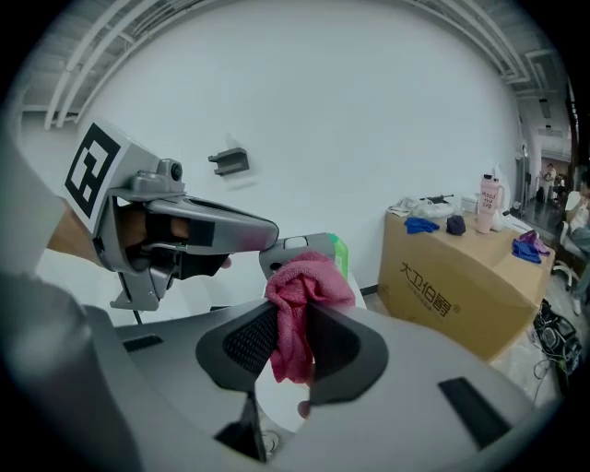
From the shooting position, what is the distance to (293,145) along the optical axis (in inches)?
23.30

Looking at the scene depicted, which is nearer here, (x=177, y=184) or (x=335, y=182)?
(x=177, y=184)

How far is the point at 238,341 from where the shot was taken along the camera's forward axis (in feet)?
0.20

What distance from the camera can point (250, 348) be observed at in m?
0.07

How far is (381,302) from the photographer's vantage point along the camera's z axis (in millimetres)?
854

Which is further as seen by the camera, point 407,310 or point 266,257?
point 407,310

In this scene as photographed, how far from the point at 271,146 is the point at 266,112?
16.8cm

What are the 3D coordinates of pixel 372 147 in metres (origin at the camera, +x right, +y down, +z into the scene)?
(0.399, -0.442, 0.597)

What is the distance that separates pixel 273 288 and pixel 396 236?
0.78 metres

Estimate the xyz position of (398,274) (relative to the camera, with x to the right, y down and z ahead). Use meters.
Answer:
(0.570, 0.225, 0.650)

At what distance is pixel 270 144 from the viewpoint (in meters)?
0.58

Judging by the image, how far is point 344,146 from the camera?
59.6 cm

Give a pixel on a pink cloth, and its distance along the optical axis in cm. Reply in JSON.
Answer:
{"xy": [300, 293], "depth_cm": 9.8}

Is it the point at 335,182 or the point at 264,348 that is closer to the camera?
the point at 264,348

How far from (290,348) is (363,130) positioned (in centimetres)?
84.7

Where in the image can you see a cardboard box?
[461,277]

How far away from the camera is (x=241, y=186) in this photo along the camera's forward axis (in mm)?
652

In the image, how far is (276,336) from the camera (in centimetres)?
9.9

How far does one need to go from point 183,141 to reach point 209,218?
2.767 feet
